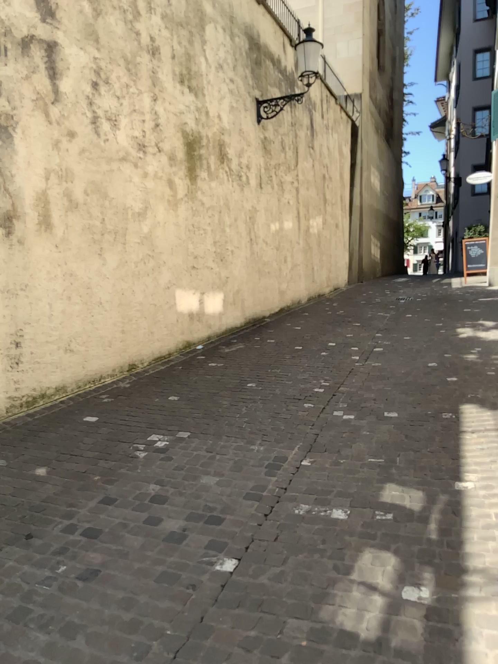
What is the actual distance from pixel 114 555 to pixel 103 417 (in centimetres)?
208

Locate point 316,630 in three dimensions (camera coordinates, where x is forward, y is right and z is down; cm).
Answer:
(209, 25, 114)

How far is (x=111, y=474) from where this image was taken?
3521 millimetres

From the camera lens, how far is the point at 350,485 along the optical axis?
3314 mm

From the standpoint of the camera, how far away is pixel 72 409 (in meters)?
4.80

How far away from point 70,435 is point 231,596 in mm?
2275

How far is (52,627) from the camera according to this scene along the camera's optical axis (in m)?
2.15

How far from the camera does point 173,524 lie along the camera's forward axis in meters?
2.94

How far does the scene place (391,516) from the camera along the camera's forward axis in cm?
289

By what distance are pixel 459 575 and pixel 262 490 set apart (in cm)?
128

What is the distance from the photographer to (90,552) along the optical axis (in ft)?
8.69

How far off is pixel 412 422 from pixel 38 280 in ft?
11.4

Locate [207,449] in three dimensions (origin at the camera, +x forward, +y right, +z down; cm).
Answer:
(398, -31, 86)

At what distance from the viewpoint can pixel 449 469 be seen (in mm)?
3400

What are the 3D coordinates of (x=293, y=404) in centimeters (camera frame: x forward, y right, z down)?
(499, 39, 68)

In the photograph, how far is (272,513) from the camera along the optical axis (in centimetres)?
304

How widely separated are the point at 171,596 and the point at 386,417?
2.66 meters

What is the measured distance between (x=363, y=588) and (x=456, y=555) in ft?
1.65
